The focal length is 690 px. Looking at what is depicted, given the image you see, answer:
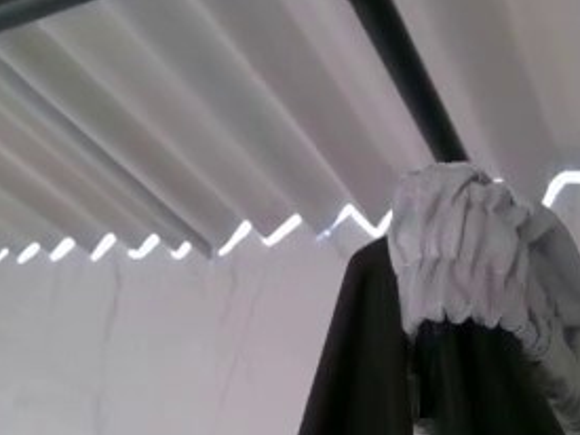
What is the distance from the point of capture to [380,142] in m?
1.540

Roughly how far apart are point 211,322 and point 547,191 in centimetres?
91.3

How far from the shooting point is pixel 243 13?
4.275 ft

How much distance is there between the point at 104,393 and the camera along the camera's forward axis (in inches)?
73.97

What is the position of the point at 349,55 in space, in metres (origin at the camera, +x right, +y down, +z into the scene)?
(0.118, -0.307, 1.343)

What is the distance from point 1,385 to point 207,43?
4.433 ft

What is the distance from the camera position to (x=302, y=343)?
163.4cm

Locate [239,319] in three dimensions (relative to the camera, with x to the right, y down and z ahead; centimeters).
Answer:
(-12.7, 27.0, 177.8)

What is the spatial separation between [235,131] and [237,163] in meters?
0.123

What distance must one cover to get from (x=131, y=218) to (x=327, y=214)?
608 mm

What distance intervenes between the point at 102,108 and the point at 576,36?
3.306 ft

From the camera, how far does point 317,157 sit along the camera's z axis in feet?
5.097

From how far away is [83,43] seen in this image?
142.9 cm

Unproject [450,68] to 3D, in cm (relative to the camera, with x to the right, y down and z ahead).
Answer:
(29.7, -27.1, 126.3)

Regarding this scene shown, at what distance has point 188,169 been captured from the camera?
1718 millimetres

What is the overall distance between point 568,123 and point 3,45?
115.9 cm

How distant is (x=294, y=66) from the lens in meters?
1.391

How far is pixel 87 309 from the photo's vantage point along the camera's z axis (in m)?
2.117
